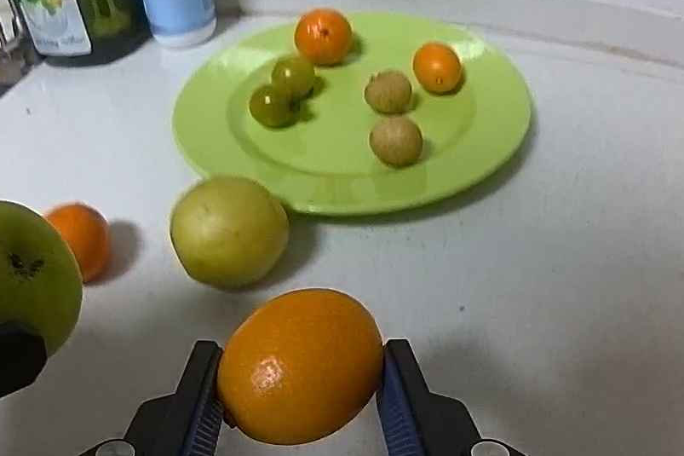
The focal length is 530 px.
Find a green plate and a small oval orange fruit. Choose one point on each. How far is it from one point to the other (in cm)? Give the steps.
Green plate: pixel (319, 163), depth ≈ 29.5 cm
Small oval orange fruit: pixel (300, 366), depth ≈ 10.1 cm
Offset across the image ≈ 5.9 cm
Depth offset = 29.5 - 10.1 = 19.4 cm
Total distance = sqrt(offset across the image^2 + depth offset^2) = sqrt(5.9^2 + 19.4^2) = 20.3 cm
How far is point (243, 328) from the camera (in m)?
0.111
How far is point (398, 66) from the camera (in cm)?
35.7
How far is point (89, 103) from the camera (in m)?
0.393
